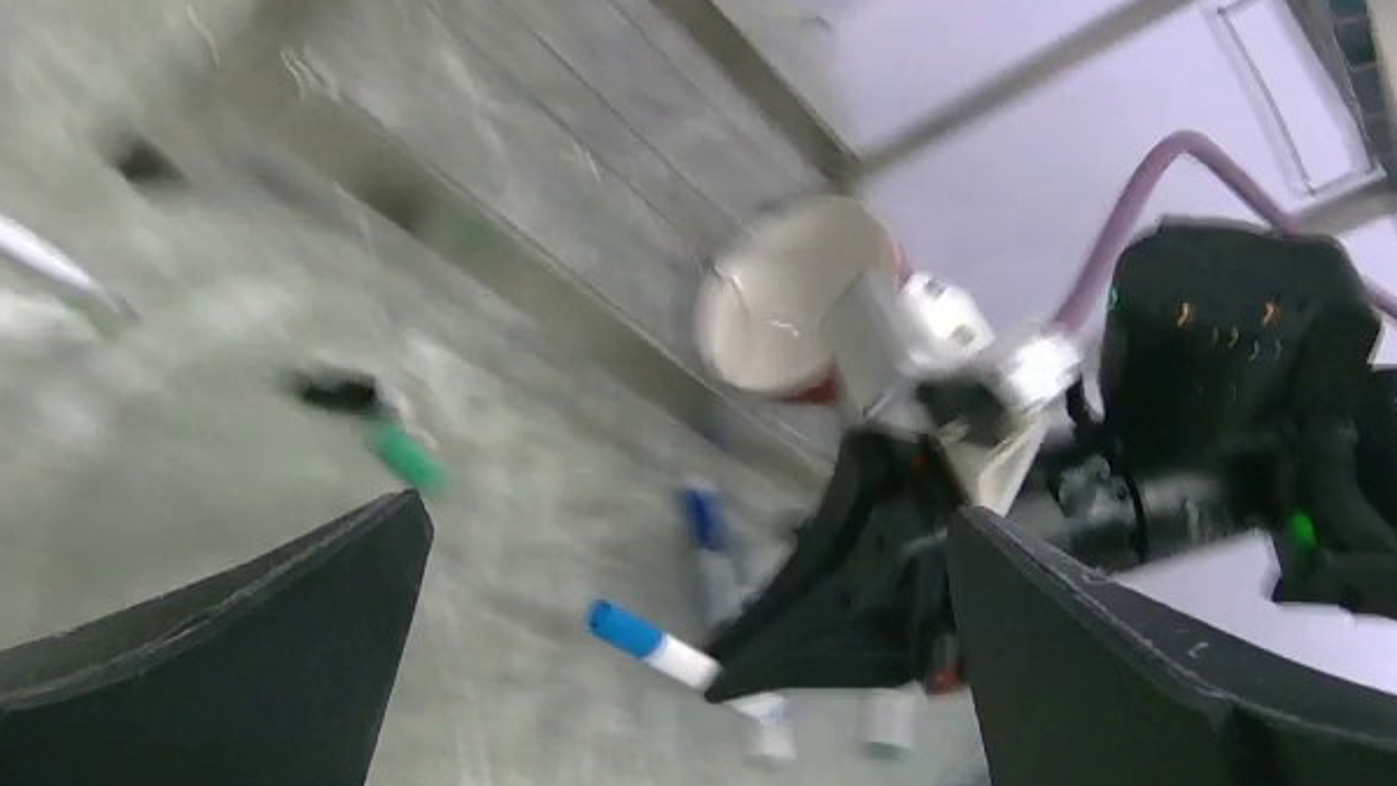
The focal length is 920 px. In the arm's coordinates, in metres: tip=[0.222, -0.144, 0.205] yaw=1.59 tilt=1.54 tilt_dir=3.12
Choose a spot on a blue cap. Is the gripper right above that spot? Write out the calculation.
Blue cap: pixel (621, 628)
Going straight down, the gripper lands at: (123, 734)
Offset right in the picture ≈ 0.109 m
Offset up in the picture ≈ 0.049 m
Picture right, in the arm's axes = (cos(yaw), sin(yaw)) = (cos(1.59), sin(1.59)) = (-0.019, 1.000)
Picture up, in the arm's axes = (-sin(yaw), cos(yaw)) = (-1.000, -0.019)
Move = offset right · picture right + offset up · picture up = 0.109 · (-0.019, 1.000) + 0.049 · (-1.000, -0.019) = (-0.051, 0.108) m
New position = tip + move = (0.222, -0.144) + (-0.051, 0.108) = (0.171, -0.036) m
Length of the move = √((-0.051)² + 0.108²) = 0.119 m
Lined up (within 0.02 m)? 0.119 ≥ 0.02, so no
